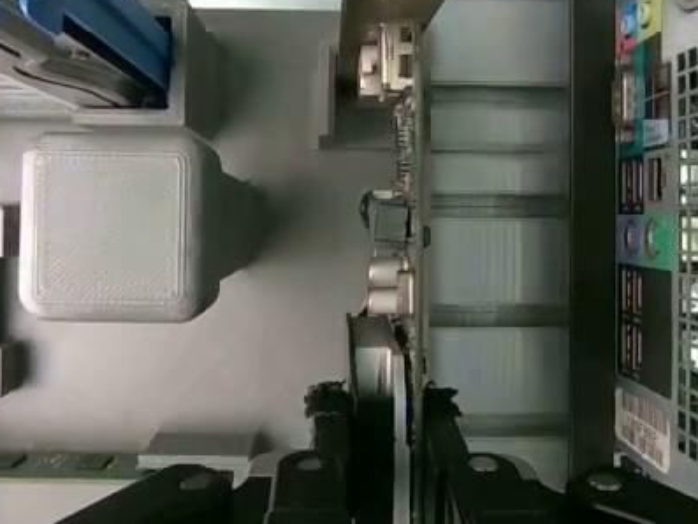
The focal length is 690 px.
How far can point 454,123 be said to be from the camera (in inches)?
9.81

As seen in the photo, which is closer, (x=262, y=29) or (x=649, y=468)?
(x=649, y=468)

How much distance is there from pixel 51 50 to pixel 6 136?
11.5cm

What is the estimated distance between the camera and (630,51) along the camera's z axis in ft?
0.721

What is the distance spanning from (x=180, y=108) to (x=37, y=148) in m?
0.103

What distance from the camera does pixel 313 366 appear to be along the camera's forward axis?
0.248 meters

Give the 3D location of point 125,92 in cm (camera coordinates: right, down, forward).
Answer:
(-6.3, -4.8, 19.0)

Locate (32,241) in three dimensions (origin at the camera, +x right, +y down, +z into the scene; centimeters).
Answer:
(-4.8, -0.3, 10.3)

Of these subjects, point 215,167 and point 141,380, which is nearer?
point 215,167

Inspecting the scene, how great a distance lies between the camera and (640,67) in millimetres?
213

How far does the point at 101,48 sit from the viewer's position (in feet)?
0.502

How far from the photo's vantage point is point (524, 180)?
0.250 metres

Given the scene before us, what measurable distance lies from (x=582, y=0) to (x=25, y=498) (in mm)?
260

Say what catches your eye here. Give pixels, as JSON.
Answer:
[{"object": "gpu", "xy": [392, 240]}]

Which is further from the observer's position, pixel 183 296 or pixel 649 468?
pixel 649 468

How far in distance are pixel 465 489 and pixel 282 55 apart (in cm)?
17.8

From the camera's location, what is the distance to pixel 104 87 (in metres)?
0.178

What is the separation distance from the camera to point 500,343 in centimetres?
25.4
